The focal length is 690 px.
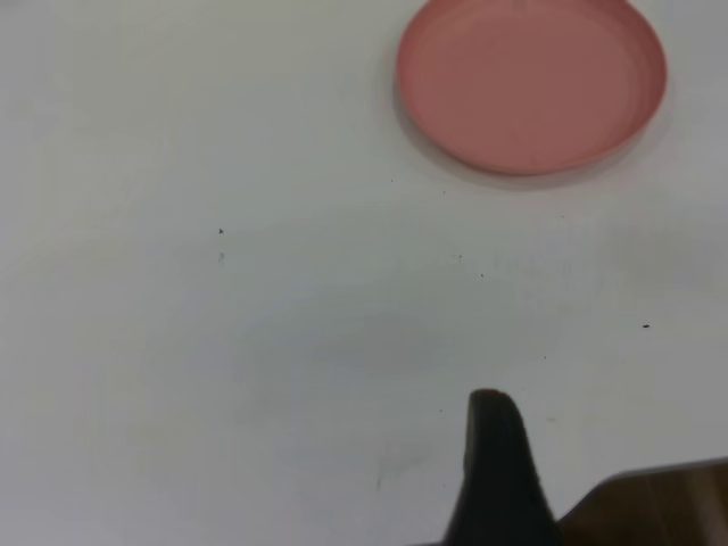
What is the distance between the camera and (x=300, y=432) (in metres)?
0.428

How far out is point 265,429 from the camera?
1.411 feet

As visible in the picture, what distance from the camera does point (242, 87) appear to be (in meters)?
0.553

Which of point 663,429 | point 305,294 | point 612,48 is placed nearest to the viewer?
point 663,429

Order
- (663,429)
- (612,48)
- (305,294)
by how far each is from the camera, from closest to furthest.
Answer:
(663,429), (305,294), (612,48)

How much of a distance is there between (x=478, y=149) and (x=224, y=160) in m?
0.188

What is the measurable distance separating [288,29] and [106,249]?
23.6cm

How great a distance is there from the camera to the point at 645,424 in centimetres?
41.7

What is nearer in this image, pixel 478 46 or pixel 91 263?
pixel 91 263

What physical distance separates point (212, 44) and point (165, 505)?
0.364 meters

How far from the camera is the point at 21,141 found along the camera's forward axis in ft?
1.772

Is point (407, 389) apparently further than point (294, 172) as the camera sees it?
No

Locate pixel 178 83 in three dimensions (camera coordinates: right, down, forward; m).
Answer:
(-0.154, -0.158, 0.558)

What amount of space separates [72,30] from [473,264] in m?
0.395

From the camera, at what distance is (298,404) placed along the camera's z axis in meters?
0.435

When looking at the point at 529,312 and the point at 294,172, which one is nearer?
the point at 529,312

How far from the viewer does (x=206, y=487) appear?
417mm

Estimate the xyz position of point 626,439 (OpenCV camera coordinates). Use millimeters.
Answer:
(150, 94, 414)

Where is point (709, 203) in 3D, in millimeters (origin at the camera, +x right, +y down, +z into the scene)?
(231, -54, 482)

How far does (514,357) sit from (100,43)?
422mm

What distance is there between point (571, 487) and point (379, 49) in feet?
1.186

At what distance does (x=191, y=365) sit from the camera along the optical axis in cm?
45.1

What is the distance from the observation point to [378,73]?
55.2 cm
